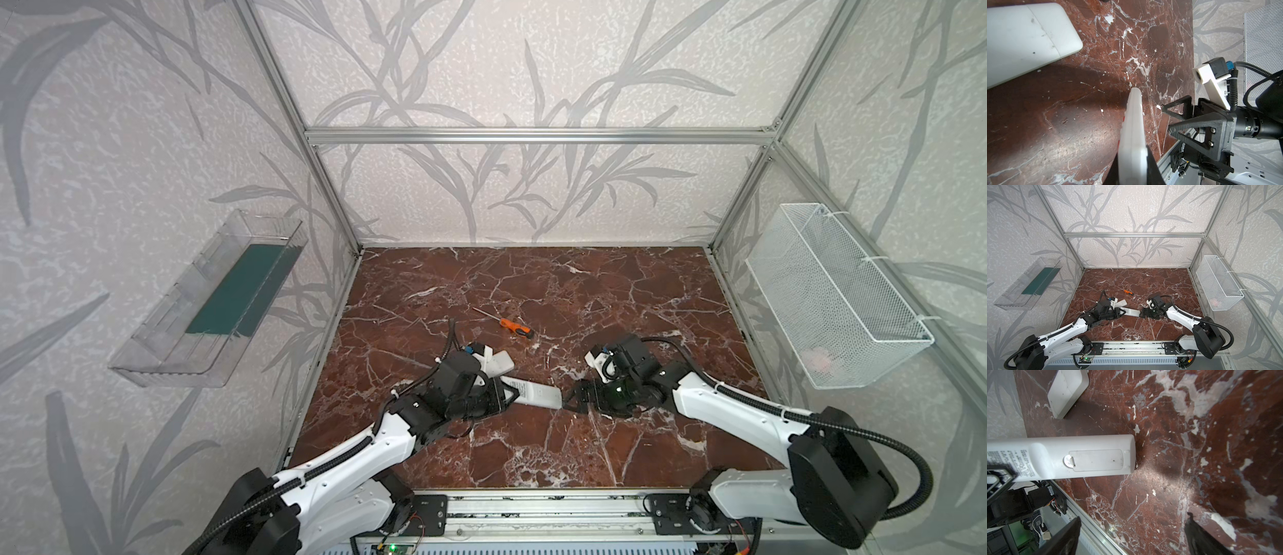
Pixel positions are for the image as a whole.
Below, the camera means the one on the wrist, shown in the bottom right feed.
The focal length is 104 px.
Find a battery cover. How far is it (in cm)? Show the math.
Location: (1095, 460)
Opposite edges: (1074, 461), (1123, 459)
Size in pixels = sqrt((1123 - 1074)^2 + (461 - 459)^2) = 49 px
Physical size ≈ 5.7 cm
Depth = focal length * physical size / size in pixels = 104 * 5.7 / 49 = 12.1 cm
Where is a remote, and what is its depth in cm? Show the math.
Location: (1083, 456)
Opposite edges: (1060, 437), (1062, 478)
Size in pixels = sqrt((1062 - 1060)^2 + (478 - 437)^2) = 41 px
Physical size ≈ 4.7 cm
Depth = focal length * physical size / size in pixels = 104 * 4.7 / 41 = 11.9 cm
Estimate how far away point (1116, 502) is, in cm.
19.2
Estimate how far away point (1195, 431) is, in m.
0.100
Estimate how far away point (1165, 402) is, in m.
0.110
